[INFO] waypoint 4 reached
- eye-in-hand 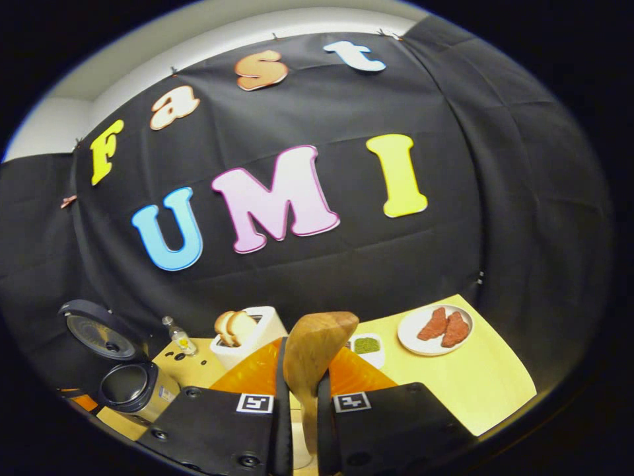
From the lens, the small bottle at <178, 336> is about five hundred twenty-two millimetres away.
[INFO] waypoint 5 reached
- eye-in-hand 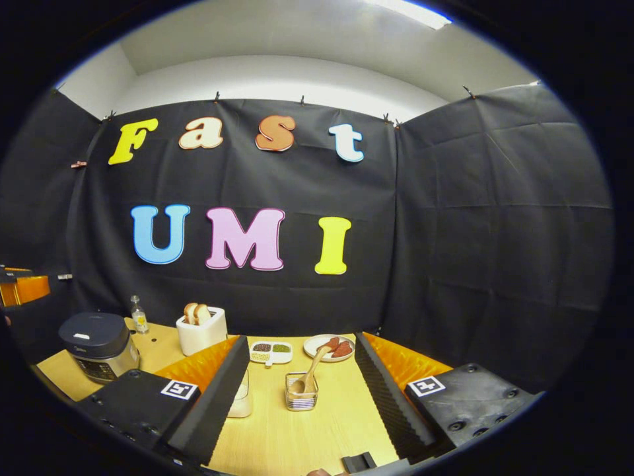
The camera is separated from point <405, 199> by one thousand one hundred thirty-seven millimetres.
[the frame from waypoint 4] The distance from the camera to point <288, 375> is seventy-nine millimetres.
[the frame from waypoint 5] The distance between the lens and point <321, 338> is seven hundred eighty-seven millimetres.
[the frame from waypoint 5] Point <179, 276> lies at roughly seven hundred ninety-nine millimetres from the camera.
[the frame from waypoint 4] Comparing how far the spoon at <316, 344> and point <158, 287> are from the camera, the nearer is the spoon at <316, 344>.
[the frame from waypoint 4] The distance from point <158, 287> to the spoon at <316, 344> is eight hundred ninety-seven millimetres.
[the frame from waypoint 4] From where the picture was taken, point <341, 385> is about seventy-three millimetres away.
